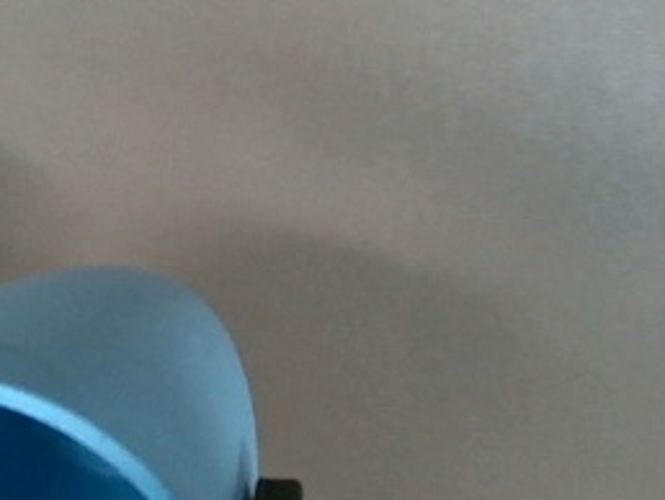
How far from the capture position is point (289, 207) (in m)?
0.30

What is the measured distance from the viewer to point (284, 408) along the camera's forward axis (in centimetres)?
31.9

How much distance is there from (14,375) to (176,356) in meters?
0.04

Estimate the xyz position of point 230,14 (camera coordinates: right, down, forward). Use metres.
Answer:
(-0.029, -0.066, 0.276)

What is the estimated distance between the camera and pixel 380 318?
0.32 m

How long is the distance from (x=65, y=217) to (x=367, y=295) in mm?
94

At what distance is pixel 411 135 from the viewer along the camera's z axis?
298 millimetres

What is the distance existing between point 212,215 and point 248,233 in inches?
0.48

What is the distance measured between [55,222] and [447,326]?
12.5 centimetres

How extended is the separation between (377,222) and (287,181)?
0.03m

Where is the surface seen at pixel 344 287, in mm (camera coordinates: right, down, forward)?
(3, 11, 310)

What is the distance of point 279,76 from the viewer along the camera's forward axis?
0.28 m

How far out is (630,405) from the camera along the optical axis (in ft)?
1.13

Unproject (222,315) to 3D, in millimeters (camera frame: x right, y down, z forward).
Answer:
(-34, 20, 305)

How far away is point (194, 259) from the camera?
29.7cm

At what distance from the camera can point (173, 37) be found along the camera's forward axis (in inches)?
10.83

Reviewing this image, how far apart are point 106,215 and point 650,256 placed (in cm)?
17.3

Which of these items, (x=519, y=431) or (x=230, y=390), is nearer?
(x=230, y=390)

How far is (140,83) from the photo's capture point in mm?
277
